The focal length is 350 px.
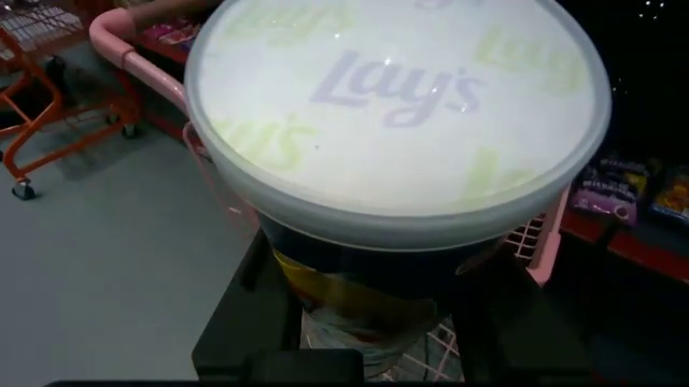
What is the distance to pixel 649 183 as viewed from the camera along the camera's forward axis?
70.8 centimetres

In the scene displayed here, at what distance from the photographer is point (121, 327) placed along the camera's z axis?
106.0 centimetres

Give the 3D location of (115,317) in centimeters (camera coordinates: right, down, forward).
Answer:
(-71.6, 38.0, 108.4)

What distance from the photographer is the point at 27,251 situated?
1291 mm

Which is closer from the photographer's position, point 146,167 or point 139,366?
point 139,366

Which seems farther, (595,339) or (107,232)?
(107,232)

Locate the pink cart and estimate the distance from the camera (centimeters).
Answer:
(118,43), 38.1 centimeters

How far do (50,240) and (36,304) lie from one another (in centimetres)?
28.8

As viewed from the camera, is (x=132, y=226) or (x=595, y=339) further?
(x=132, y=226)

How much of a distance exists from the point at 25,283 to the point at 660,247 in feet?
5.797

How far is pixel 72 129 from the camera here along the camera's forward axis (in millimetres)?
1771

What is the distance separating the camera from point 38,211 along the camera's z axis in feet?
4.698

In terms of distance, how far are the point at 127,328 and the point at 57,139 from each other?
1.239 m

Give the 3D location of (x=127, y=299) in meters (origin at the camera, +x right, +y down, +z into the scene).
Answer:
(-0.704, 0.335, 1.126)

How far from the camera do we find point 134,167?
1581mm

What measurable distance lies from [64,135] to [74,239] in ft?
2.435

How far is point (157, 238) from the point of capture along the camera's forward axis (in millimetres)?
1295

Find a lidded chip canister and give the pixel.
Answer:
[398,108]

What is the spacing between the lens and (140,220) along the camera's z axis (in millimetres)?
1359
